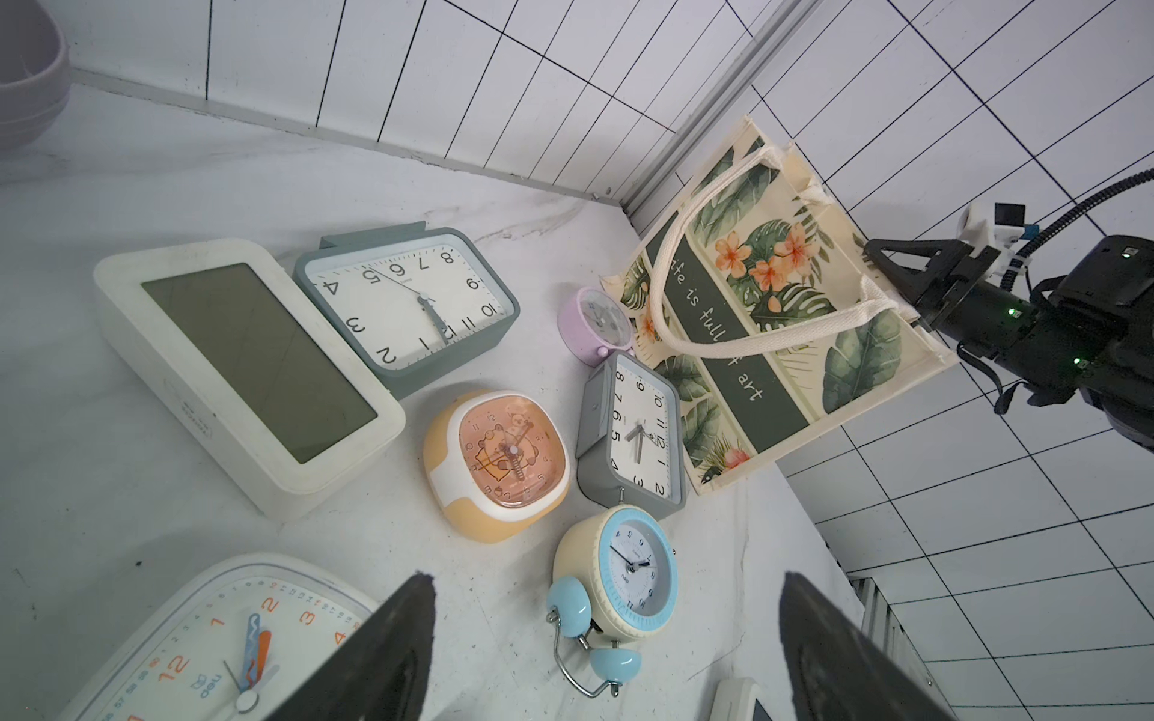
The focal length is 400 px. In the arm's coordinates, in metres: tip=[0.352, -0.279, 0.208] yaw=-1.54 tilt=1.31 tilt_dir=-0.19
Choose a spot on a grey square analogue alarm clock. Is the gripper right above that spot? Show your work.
Grey square analogue alarm clock: pixel (631, 459)
Spot straight below the gripper: (360, 688)
Offset right in the picture ≈ 0.163 m
Offset up in the picture ≈ 0.164 m
Picture right, in the arm's axes = (cos(yaw), sin(yaw)) = (cos(-1.54), sin(-1.54)) = (0.031, -1.000)
Picture up, in the arm's axes = (-sin(yaw), cos(yaw)) = (1.000, 0.031)
Move = offset right * picture right + offset up * picture up = 0.163 * (0.031, -1.000) + 0.164 * (1.000, 0.031) = (0.169, -0.158) m
Goal = tip + move = (0.352, -0.279) + (0.169, -0.158) = (0.521, -0.437) m
Length of the move = sqrt(0.169^2 + (-0.158)^2) = 0.231 m
Lined up (within 0.02 m)? 0.231 >= 0.02, so no
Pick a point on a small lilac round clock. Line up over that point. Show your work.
Small lilac round clock: pixel (595, 326)
Spot straight below the gripper: (360, 688)
Offset right in the picture ≈ 0.117 m
Offset up in the picture ≈ 0.296 m
Picture right, in the arm's axes = (cos(yaw), sin(yaw)) = (cos(-1.54), sin(-1.54)) = (0.031, -1.000)
Picture up, in the arm's axes = (-sin(yaw), cos(yaw)) = (1.000, 0.031)
Move = offset right * picture right + offset up * picture up = 0.117 * (0.031, -1.000) + 0.296 * (1.000, 0.031) = (0.300, -0.108) m
Goal = tip + move = (0.352, -0.279) + (0.300, -0.108) = (0.652, -0.387) m
Length of the move = sqrt(0.300^2 + (-0.108)^2) = 0.319 m
Lined up before the move (within 0.02 m)? 0.319 >= 0.02, so no
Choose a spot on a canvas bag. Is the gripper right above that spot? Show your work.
Canvas bag: pixel (771, 266)
Spot straight below the gripper: (360, 688)
Offset right in the picture ≈ 0.204 m
Offset up in the picture ≈ 0.297 m
Picture right, in the arm's axes = (cos(yaw), sin(yaw)) = (cos(-1.54), sin(-1.54)) = (0.031, -1.000)
Picture up, in the arm's axes = (-sin(yaw), cos(yaw)) = (1.000, 0.031)
Move = offset right * picture right + offset up * picture up = 0.204 * (0.031, -1.000) + 0.297 * (1.000, 0.031) = (0.303, -0.195) m
Goal = tip + move = (0.352, -0.279) + (0.303, -0.195) = (0.655, -0.474) m
Length of the move = sqrt(0.303^2 + (-0.195)^2) = 0.360 m
Lined up (within 0.02 m)? 0.360 >= 0.02, so no
